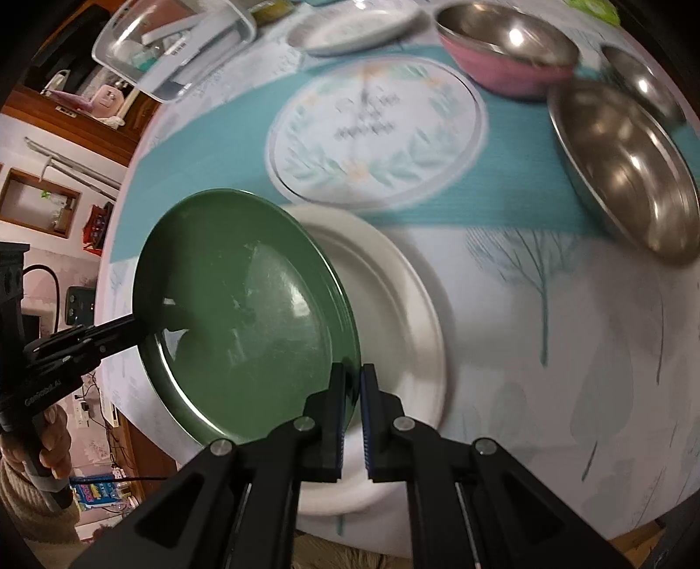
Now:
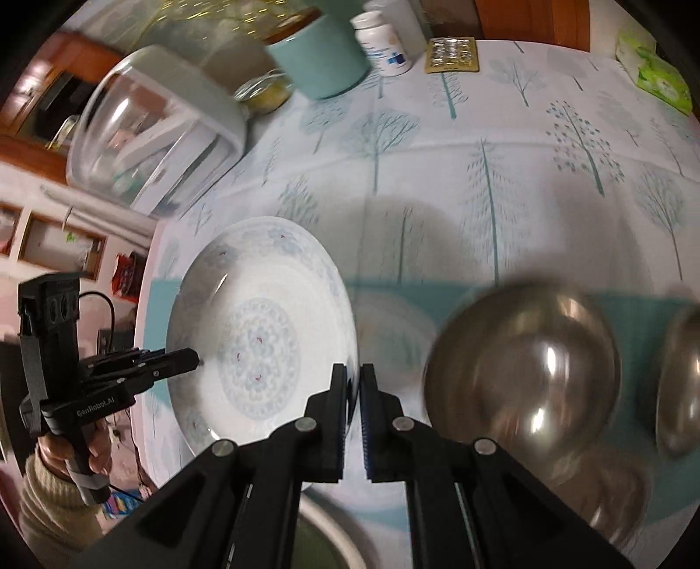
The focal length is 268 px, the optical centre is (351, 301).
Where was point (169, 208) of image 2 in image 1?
[173, 89]
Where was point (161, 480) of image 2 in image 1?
[114, 384]
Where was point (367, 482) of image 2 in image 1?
[400, 172]
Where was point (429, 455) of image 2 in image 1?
on the gripper
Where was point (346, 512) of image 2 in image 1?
[377, 228]
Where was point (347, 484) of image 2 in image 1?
[374, 185]
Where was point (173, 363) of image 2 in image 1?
moved
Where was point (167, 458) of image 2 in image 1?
hidden
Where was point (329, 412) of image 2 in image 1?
on the gripper
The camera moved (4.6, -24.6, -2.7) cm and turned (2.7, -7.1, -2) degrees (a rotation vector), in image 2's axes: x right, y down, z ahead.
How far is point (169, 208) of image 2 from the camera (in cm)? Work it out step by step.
In image 1: (173, 89)
Lens distortion: too large to triangulate
Estimated depth ≈ 40.4 cm
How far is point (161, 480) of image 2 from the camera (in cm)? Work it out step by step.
In image 1: (114, 384)
Lens distortion: too large to triangulate
Estimated depth ≈ 36.9 cm
